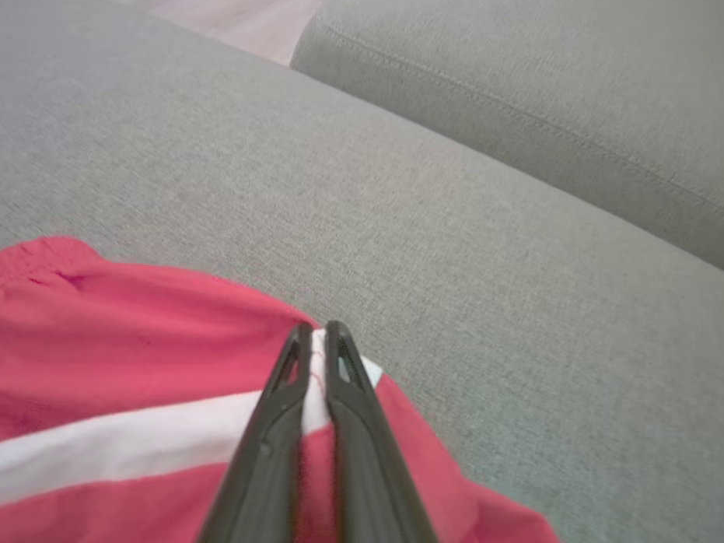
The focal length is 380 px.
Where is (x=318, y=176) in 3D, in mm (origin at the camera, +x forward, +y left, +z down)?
(245, 28, -60)

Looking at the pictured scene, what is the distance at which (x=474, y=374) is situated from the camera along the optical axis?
0.618 feet

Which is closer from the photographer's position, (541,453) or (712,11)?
(541,453)

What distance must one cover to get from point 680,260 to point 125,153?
358 mm

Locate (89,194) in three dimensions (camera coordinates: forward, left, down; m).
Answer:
(0.201, 0.154, -0.044)

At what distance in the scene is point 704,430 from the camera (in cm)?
18.9

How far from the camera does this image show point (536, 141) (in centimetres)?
40.9

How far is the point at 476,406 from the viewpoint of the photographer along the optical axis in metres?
0.178

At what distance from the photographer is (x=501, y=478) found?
0.527 feet

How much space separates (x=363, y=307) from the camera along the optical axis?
0.657ft

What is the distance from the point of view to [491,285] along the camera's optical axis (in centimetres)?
22.7

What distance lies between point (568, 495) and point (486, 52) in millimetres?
435

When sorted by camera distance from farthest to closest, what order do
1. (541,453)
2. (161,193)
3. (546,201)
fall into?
(546,201) > (161,193) > (541,453)

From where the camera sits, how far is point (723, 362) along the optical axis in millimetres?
219

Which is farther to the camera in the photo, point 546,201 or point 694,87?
point 694,87

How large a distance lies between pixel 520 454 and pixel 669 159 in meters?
0.358

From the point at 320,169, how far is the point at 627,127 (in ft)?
1.068

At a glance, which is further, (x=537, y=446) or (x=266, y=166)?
(x=266, y=166)

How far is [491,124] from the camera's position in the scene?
418 millimetres

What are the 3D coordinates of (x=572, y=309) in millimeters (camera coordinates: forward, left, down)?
(224, -115, 21)

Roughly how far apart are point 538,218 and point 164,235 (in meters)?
0.232

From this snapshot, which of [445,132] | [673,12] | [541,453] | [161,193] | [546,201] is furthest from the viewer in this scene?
[673,12]

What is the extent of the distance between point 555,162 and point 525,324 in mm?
256
